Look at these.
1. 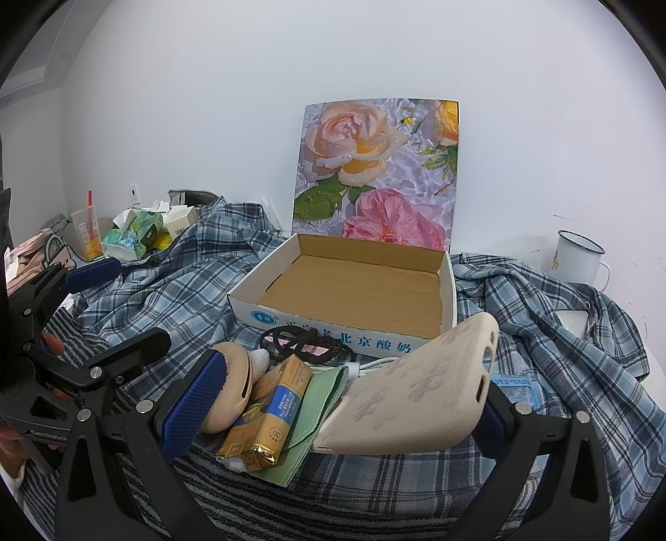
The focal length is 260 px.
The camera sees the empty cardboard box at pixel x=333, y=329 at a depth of 237 millimeters.
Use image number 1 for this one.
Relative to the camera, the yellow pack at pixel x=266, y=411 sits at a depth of 135 millimeters.
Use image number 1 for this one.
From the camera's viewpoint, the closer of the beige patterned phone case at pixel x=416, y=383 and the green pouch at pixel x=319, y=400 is the beige patterned phone case.
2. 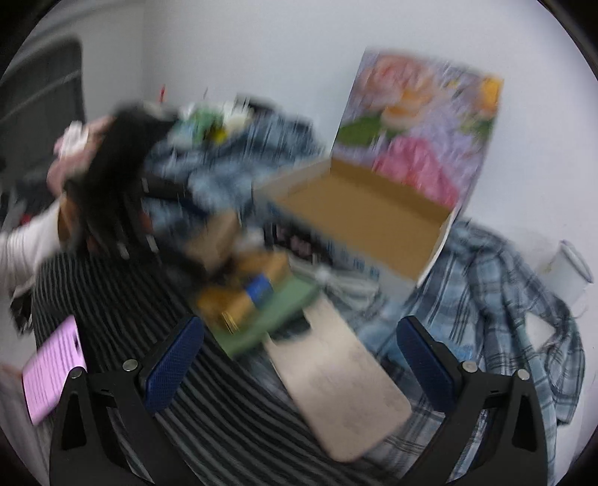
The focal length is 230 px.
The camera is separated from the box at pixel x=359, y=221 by 315 millimeters.
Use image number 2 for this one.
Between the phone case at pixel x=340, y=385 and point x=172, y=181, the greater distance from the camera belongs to point x=172, y=181.
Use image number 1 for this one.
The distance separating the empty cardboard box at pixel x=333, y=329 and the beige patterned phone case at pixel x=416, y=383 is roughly 142 millimeters.
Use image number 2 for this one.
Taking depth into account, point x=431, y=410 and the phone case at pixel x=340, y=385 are 86 millimeters apart.
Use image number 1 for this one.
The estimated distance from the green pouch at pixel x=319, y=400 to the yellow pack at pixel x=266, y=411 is 35 millimeters.
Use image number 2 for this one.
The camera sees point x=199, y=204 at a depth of 235 millimeters.
